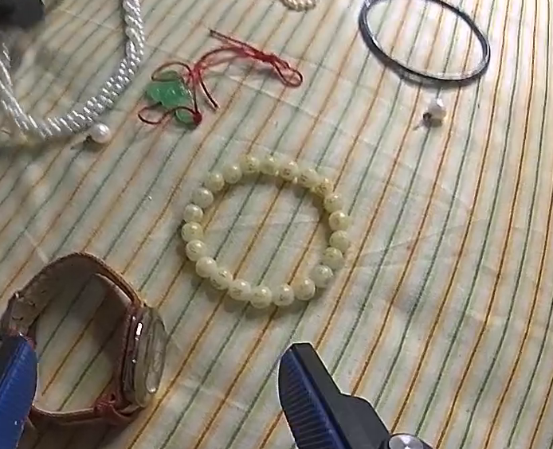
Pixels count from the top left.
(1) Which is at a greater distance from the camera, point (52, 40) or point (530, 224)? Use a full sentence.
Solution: Between point (52, 40) and point (530, 224), the more distant from the lens is point (52, 40).
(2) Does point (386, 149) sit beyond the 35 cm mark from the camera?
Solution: no
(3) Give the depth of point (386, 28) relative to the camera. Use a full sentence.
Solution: Along the camera's viewing axis, point (386, 28) is 23.0 cm out.
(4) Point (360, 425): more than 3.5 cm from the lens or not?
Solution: yes
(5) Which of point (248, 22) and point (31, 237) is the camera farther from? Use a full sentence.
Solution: Of the two, point (248, 22) and point (31, 237), the farther is point (248, 22).
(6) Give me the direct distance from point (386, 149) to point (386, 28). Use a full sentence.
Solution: The distance from point (386, 149) to point (386, 28) is 7.4 cm.
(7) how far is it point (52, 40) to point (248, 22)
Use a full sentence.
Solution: From point (52, 40) to point (248, 22) it is 10.2 cm.
